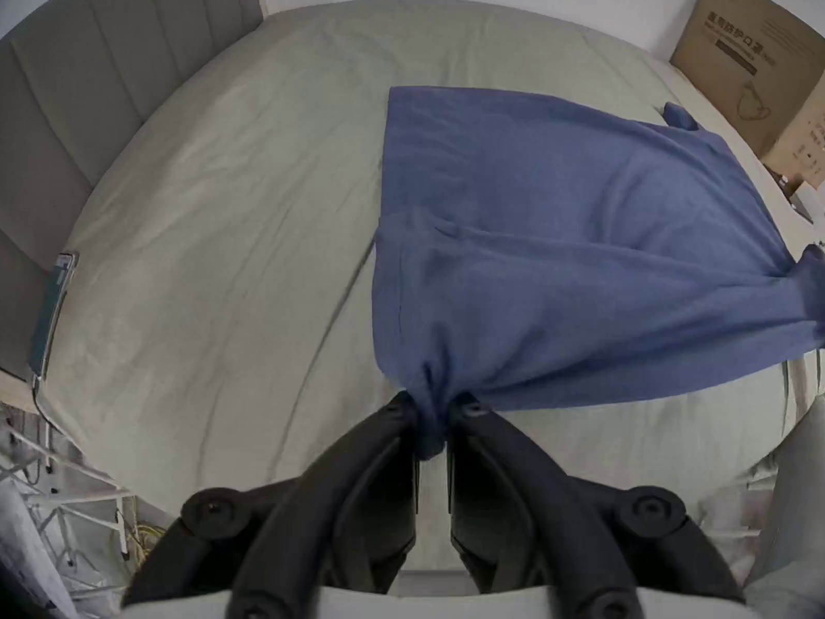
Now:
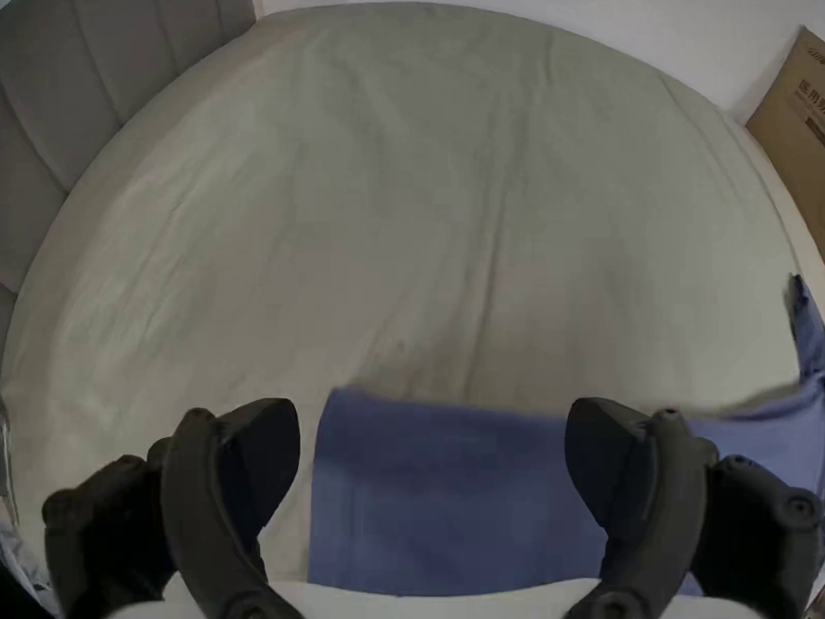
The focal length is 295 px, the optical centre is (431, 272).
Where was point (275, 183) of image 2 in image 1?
[350, 69]
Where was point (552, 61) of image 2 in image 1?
[486, 22]
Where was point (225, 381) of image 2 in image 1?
[347, 114]
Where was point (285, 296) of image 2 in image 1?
[371, 92]
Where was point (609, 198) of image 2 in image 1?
[514, 68]
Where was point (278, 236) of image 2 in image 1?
[360, 80]
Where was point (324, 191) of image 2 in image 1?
[377, 69]
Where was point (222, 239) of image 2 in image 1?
[329, 85]
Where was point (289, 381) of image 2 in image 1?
[379, 109]
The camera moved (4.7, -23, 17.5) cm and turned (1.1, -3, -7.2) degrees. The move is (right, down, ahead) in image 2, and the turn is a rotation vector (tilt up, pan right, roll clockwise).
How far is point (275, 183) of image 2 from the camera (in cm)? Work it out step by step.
Same point in image 1: (350, 69)
Lens distortion: too large to triangulate
Estimated depth ≈ 18.0 cm
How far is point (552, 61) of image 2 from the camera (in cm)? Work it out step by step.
Same point in image 1: (486, 22)
Lens distortion: too large to triangulate
Estimated depth ≈ 34.2 cm
